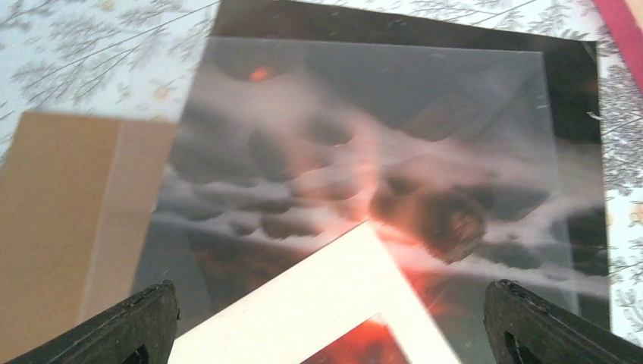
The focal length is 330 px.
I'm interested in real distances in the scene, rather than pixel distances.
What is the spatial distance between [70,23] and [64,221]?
0.161m

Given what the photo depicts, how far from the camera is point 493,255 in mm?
209

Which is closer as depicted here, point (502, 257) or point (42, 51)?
point (502, 257)

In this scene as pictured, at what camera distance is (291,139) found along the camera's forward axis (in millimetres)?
229

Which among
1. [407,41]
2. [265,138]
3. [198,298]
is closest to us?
[198,298]

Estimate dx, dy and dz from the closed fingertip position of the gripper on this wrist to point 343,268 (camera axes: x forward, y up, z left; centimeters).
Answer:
(11.1, -2.0, -1.1)

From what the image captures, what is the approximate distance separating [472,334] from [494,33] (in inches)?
8.60

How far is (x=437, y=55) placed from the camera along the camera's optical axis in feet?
0.812

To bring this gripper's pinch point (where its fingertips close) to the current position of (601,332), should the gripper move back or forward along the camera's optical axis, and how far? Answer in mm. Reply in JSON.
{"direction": "back", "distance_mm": 34}

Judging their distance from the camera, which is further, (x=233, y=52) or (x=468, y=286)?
(x=233, y=52)

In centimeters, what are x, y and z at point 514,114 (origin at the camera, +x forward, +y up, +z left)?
(23.5, 4.8, -13.8)

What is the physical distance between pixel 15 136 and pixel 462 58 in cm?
33.2

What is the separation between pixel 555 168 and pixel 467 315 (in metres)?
0.119

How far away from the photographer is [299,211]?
0.708 feet

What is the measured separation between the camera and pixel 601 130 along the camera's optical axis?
0.762 ft

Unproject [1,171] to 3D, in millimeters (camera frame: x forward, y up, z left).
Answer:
(226, 7, 223)

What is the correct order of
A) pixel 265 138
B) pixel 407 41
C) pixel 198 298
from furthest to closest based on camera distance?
pixel 407 41, pixel 265 138, pixel 198 298

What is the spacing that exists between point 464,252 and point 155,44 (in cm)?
27.2

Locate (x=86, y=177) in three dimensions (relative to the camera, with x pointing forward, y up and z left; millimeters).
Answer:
(223, 3, 163)

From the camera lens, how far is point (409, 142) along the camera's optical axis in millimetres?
229

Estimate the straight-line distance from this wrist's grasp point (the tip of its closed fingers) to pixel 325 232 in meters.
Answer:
0.117

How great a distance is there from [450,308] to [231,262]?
0.139 meters

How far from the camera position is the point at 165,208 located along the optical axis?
21.7 centimetres

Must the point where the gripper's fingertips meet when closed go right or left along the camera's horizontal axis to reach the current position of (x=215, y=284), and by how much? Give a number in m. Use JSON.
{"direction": "left", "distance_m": 0.069}

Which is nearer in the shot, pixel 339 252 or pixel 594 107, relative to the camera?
pixel 339 252

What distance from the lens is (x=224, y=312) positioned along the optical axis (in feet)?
0.657

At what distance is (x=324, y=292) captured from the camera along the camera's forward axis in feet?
0.665
